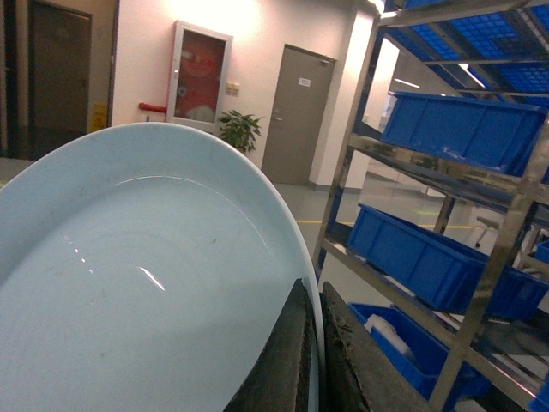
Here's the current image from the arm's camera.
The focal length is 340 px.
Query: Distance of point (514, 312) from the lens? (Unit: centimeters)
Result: 130.2 cm
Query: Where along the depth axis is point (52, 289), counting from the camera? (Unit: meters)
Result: 0.137 m
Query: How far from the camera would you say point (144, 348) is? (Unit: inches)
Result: 4.6 in
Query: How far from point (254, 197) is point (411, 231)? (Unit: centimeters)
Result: 108.5 cm
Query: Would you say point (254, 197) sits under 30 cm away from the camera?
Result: Yes
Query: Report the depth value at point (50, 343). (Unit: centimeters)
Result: 12.7 cm
